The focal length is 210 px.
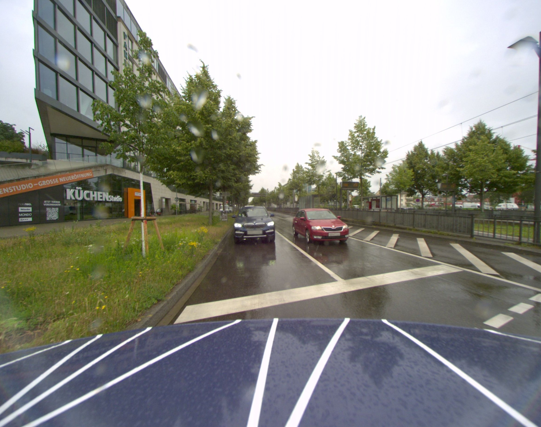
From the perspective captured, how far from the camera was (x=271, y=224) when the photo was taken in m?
9.52

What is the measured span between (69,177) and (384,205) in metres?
38.4

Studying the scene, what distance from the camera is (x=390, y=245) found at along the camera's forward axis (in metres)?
8.31

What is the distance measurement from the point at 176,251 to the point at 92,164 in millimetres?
25737

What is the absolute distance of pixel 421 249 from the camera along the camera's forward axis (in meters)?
7.53

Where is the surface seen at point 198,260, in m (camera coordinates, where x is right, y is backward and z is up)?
(-1.93, -5.75, -1.26)

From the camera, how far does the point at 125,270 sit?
14.5 feet

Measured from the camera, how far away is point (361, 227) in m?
14.4

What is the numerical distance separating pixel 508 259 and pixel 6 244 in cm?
1647

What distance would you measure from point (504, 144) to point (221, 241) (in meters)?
37.1

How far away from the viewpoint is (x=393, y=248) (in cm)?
785

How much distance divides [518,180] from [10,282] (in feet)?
129

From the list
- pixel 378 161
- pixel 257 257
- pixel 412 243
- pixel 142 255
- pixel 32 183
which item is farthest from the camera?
pixel 32 183

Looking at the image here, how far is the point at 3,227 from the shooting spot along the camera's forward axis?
48.6 ft

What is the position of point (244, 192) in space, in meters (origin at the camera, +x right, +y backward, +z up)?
(-5.41, -44.82, 4.38)

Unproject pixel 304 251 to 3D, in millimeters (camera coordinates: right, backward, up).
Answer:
(1437, -8813, -1583)

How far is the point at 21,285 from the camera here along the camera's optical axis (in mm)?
3804

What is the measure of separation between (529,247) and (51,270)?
12701 mm

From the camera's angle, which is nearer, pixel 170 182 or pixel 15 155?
pixel 170 182

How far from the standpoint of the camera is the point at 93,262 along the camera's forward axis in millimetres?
4225

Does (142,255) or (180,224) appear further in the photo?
(180,224)

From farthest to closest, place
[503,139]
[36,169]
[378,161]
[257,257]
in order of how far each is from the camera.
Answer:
[503,139], [36,169], [378,161], [257,257]

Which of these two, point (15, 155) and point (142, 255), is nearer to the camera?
point (142, 255)
